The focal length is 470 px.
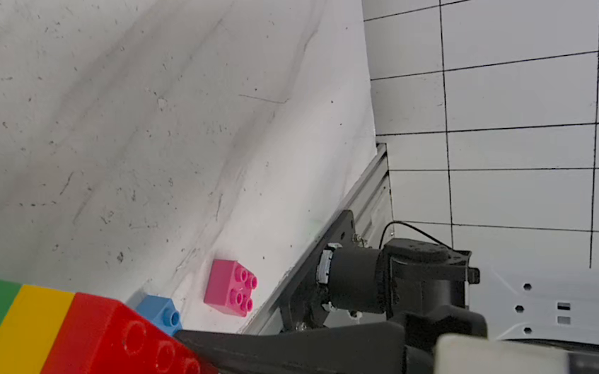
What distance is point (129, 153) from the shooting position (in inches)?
10.45

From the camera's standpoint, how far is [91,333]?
0.127m

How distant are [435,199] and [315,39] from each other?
32.6 cm

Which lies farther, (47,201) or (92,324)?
(47,201)

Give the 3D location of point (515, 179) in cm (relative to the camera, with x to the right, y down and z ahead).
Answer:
(26.9, -0.7, 70.3)

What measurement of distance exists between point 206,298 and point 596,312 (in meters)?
0.306

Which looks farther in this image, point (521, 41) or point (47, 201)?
point (521, 41)

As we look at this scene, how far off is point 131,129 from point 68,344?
0.161 meters

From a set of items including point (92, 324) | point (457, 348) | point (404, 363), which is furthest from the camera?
point (404, 363)

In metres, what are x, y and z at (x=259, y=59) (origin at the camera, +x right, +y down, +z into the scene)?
(-0.037, -0.102, 0.415)

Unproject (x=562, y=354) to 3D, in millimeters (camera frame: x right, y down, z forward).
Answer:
(43, 27, 93)

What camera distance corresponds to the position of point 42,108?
0.210m

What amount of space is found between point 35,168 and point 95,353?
120mm

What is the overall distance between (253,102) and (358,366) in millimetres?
277

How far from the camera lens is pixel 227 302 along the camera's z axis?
0.329 metres

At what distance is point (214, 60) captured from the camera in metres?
0.350

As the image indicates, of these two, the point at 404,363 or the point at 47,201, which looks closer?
the point at 404,363

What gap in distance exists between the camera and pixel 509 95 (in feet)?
2.201

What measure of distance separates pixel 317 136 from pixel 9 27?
0.375 metres

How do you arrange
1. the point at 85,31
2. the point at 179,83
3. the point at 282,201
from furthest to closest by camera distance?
the point at 282,201 > the point at 179,83 > the point at 85,31

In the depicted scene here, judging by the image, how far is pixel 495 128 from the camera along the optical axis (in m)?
0.690

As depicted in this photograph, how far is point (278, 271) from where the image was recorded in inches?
17.66

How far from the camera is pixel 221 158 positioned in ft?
1.171
